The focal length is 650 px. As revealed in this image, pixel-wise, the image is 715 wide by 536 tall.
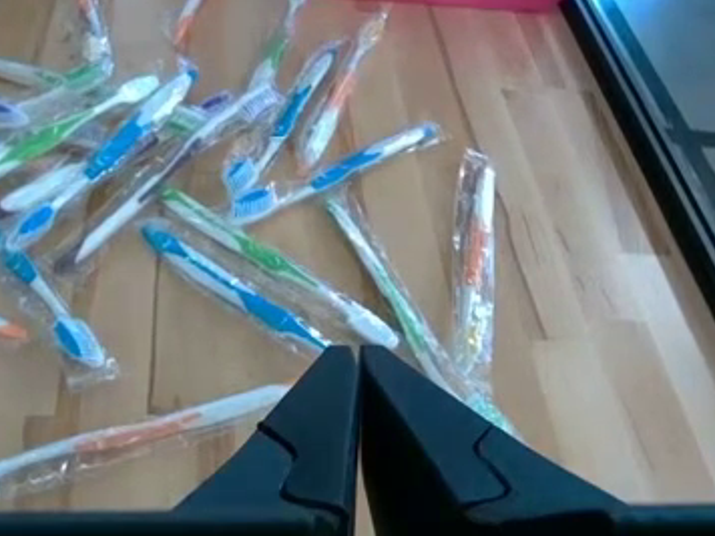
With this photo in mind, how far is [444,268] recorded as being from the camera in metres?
0.413

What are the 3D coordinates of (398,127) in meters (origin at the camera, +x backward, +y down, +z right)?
(-0.481, -0.103, 0.029)

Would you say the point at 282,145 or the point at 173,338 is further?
the point at 282,145

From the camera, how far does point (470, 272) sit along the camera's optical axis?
409 millimetres

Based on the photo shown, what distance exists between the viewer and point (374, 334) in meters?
0.360

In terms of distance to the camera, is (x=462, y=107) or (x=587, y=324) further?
(x=462, y=107)

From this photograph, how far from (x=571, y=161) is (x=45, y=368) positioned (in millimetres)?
391

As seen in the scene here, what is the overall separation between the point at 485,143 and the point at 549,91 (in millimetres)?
101

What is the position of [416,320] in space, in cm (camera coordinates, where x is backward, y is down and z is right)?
(-37.7, 3.0, 3.3)

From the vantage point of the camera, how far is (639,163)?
1.709 feet

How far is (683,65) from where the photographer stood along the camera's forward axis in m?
2.303

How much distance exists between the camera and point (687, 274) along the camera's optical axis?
0.464 meters

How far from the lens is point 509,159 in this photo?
0.489 m

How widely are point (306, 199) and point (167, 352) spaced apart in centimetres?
13.6

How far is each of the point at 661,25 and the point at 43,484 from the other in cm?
267.5

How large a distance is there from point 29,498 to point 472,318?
0.820 ft

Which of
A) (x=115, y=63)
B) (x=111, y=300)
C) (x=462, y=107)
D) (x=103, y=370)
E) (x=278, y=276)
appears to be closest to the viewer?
(x=103, y=370)

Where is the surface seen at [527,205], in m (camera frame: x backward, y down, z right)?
(-0.465, -0.044, 0.117)

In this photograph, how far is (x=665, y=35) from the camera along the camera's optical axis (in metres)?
2.396

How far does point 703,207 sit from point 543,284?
15.2 centimetres

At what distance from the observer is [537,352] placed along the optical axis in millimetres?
395

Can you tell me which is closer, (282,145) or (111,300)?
(111,300)

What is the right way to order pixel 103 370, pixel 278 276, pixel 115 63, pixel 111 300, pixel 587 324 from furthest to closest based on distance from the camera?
pixel 115 63 > pixel 587 324 > pixel 278 276 > pixel 111 300 > pixel 103 370
